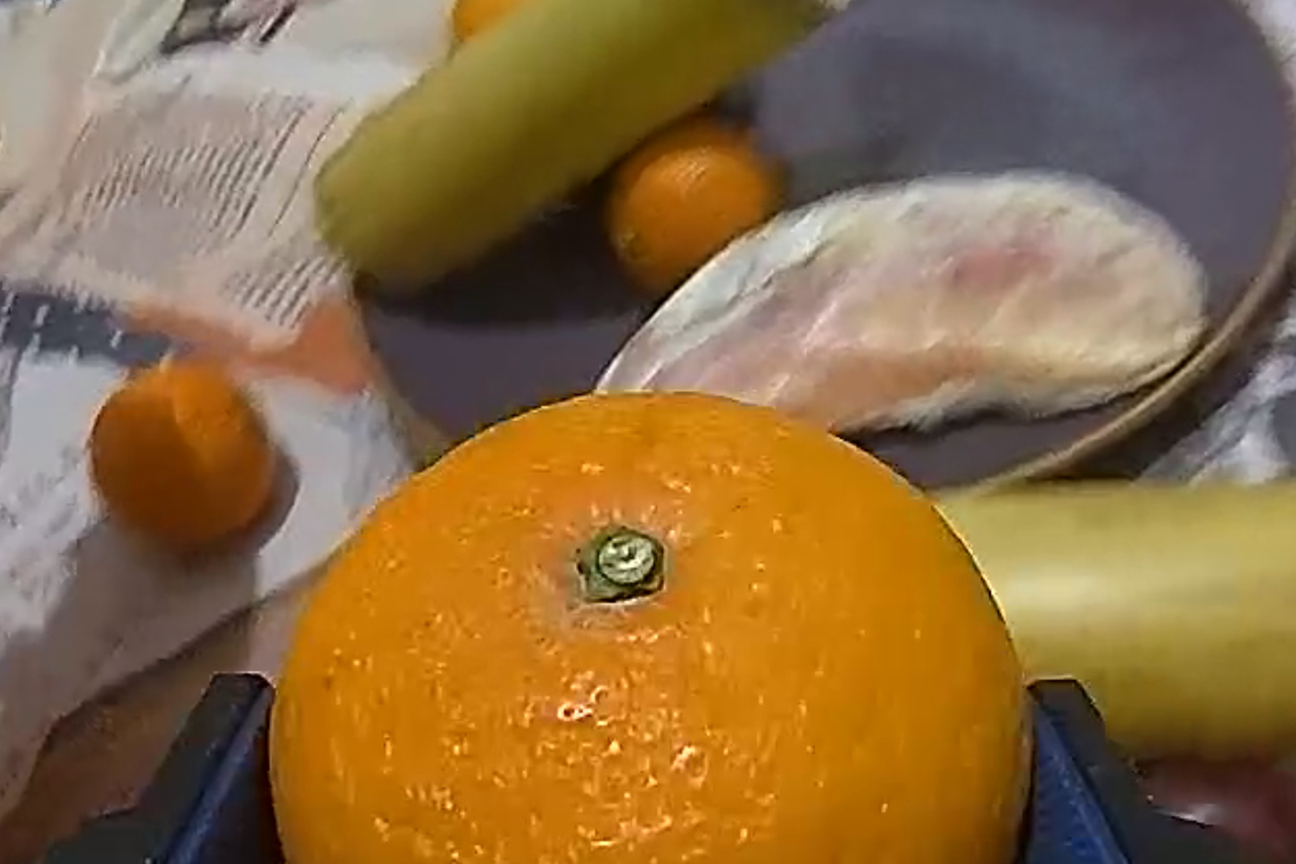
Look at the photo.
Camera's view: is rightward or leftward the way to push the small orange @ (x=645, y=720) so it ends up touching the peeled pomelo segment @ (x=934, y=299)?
rightward
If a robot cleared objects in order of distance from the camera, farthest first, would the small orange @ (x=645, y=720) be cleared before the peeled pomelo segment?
no
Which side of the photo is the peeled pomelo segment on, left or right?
right
